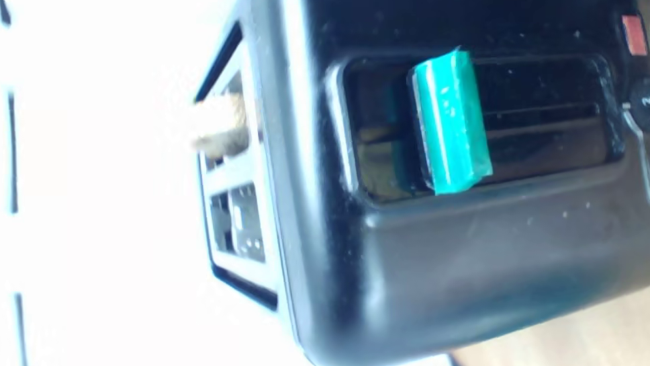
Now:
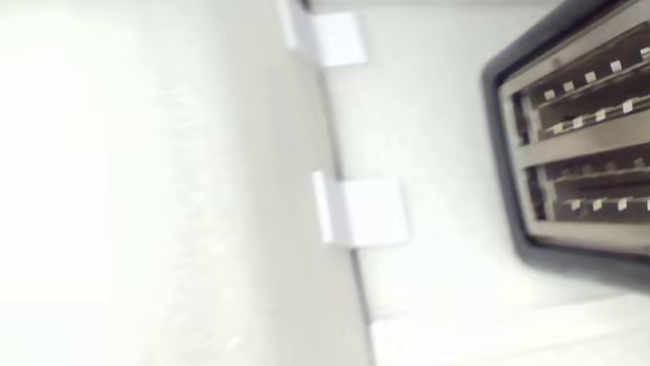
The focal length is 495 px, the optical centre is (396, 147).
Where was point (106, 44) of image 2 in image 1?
out of view
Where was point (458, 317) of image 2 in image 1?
[147, 351]
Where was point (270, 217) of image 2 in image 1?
out of view
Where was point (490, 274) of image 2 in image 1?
[192, 302]
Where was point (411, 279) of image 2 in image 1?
[96, 316]
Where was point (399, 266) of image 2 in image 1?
[83, 302]
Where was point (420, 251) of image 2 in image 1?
[110, 285]
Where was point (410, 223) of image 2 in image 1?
[102, 254]
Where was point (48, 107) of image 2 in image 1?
out of view
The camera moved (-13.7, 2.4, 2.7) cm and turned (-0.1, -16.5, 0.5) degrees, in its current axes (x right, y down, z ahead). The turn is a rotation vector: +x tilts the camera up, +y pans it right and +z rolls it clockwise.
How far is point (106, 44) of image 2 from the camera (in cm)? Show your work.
In image 1: out of view, so can't triangulate
Depth by eye ≈ 31.6 cm
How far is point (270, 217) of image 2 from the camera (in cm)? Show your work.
In image 1: out of view, so can't triangulate
Depth by eye ≈ 36.9 cm
